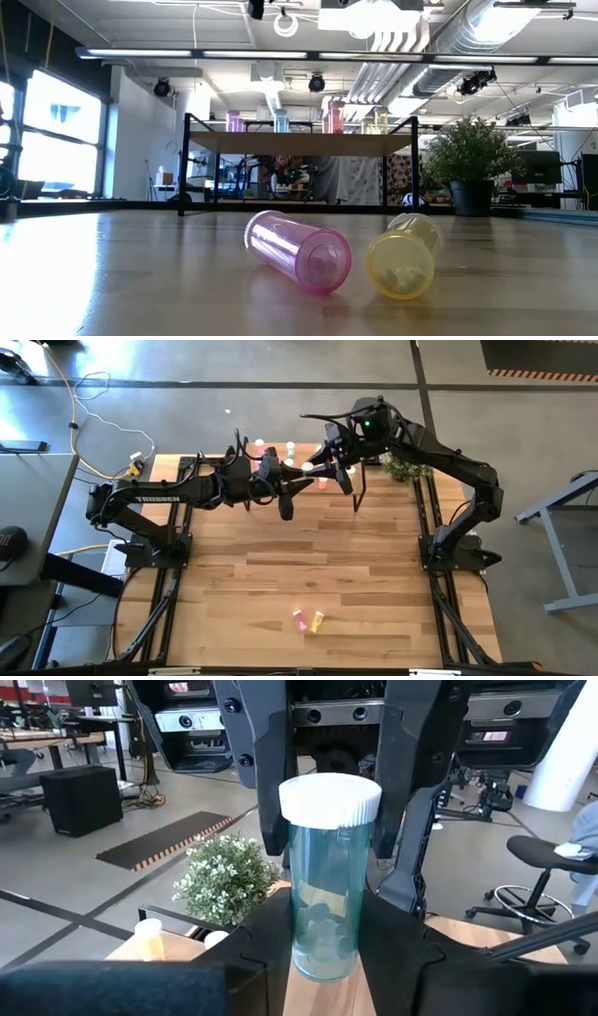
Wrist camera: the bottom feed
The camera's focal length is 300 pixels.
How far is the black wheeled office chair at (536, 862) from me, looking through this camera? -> Approx. 1663 millimetres
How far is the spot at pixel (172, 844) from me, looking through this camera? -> Approx. 2837 millimetres
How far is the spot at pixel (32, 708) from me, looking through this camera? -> Approx. 2951 millimetres
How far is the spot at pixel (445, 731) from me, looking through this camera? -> Approx. 108 millimetres
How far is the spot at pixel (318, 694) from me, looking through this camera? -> Approx. 123 millimetres
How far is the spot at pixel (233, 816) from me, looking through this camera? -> Approx. 3617 millimetres
